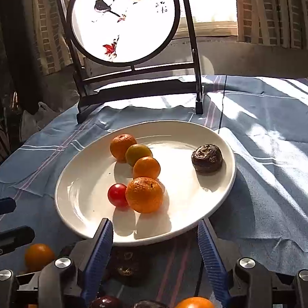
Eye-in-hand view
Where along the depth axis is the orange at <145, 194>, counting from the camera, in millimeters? Estimated at 234 millimeters.
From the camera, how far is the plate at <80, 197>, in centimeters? Looks like 29.2 centimeters.
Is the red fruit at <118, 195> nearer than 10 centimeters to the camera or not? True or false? False.
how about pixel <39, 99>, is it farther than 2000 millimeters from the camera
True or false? False.
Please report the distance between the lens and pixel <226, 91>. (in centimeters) About 56.9 centimeters from the camera.
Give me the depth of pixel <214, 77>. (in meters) Close to 0.673 meters.
